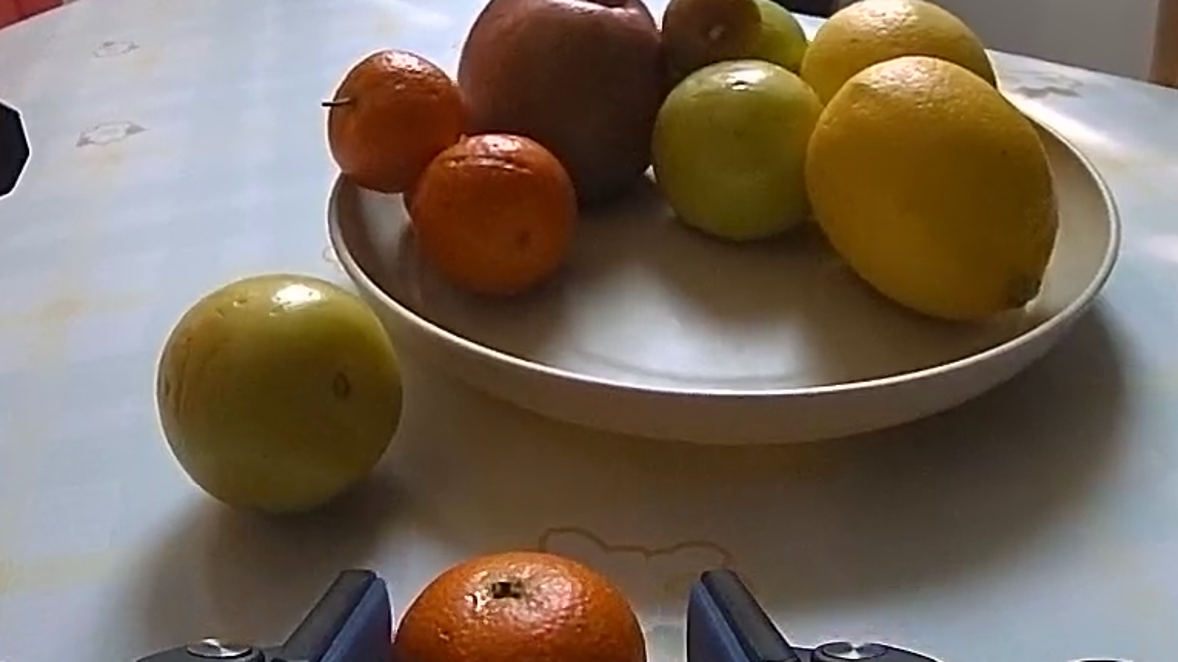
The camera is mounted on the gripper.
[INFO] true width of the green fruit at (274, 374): 5 centimeters
